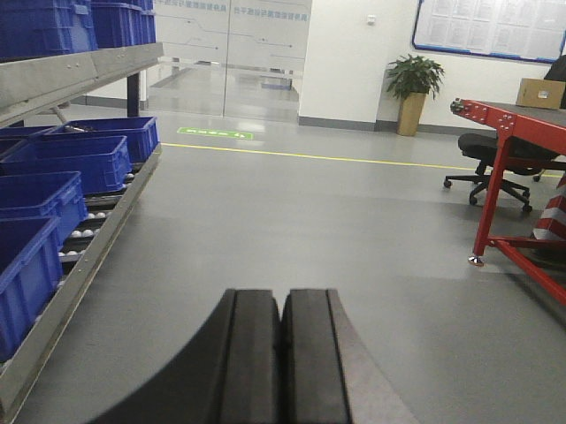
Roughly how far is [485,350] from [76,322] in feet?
4.771

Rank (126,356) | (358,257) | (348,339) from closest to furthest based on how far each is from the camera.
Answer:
(348,339) < (126,356) < (358,257)

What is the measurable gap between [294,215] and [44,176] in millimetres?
1451

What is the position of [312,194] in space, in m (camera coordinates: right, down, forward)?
(0.263, 0.009, 2.951)

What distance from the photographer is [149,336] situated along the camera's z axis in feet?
4.792

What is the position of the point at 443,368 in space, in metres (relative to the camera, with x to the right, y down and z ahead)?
(0.569, 0.591, 1.465)

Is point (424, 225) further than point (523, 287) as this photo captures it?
Yes

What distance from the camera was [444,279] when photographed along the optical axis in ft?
6.658

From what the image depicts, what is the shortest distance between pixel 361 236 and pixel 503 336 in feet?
2.910

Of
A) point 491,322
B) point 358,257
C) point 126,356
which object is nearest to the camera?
point 126,356

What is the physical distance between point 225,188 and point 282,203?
0.417 m

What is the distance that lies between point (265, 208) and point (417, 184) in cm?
143.9

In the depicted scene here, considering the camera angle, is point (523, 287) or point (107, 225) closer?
point (107, 225)

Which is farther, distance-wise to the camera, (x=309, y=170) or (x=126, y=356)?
(x=309, y=170)

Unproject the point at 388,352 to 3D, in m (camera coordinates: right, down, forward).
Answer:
(0.397, 0.555, 1.510)

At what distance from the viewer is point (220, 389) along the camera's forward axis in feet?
0.259

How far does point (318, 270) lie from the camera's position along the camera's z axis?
6.519 feet

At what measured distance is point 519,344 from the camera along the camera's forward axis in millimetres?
1626

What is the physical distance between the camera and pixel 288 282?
1.871 metres

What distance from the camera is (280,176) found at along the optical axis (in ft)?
10.731

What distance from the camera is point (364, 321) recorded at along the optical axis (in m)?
1.668

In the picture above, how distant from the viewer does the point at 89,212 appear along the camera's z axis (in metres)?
1.572

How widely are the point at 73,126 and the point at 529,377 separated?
2287 millimetres
